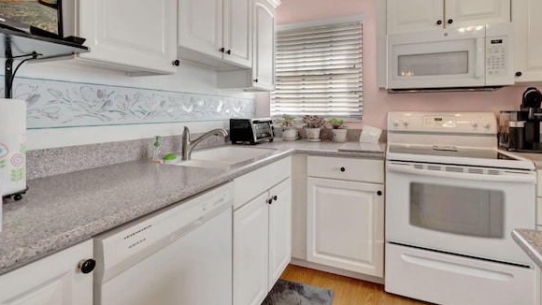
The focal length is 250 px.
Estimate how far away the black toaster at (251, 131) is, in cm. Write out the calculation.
Endpoints: (229, 131), (273, 131)
True size ≈ 36.8 cm
Apparent size = 273 - 229 = 44 px
Distance = focal length * true size / apparent size = 250 * 36.8 / 44 = 209.1 cm
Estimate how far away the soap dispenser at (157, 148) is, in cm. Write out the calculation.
Endpoints: (156, 135), (156, 162)
True size ≈ 14.8 cm
Apparent size = 162 - 135 = 27 px
Distance = focal length * true size / apparent size = 250 * 14.8 / 27 = 137.0 cm
